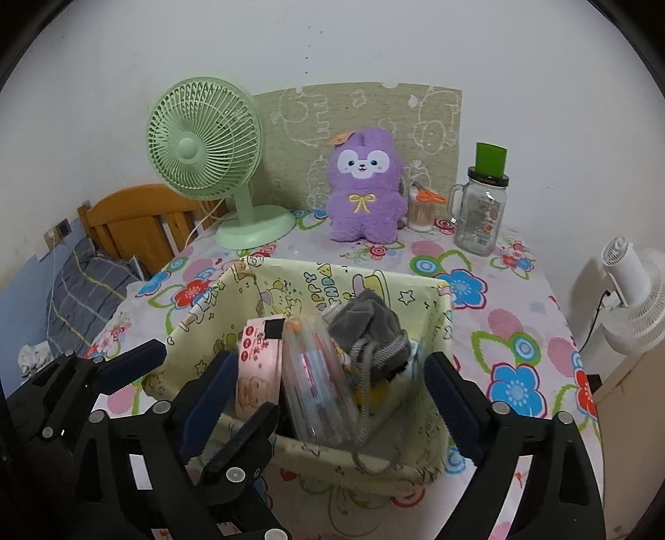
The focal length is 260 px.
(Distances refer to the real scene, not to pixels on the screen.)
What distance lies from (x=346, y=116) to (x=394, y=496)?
56.8 centimetres

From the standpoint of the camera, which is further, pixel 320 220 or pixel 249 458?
pixel 320 220

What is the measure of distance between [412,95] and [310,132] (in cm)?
22.1

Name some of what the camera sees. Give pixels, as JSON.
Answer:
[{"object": "white fan", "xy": [631, 295]}]

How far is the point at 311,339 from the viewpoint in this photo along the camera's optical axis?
183mm

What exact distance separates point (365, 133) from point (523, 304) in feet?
1.315

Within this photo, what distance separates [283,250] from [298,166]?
0.214 meters

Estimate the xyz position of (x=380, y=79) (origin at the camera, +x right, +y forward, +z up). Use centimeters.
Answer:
(9.3, 36.0, 38.6)

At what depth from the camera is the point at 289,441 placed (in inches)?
4.21

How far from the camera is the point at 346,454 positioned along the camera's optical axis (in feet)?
0.330

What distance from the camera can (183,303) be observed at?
346 millimetres

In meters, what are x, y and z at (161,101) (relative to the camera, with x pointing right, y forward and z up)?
(-0.260, 0.250, 0.282)

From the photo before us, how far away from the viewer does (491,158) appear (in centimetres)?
29.2

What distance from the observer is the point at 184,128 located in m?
0.276

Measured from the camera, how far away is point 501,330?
26.0 centimetres

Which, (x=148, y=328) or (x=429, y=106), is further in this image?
(x=429, y=106)

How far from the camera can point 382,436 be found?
179 millimetres

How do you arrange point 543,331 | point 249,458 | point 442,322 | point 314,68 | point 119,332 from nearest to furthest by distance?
point 249,458
point 442,322
point 543,331
point 119,332
point 314,68
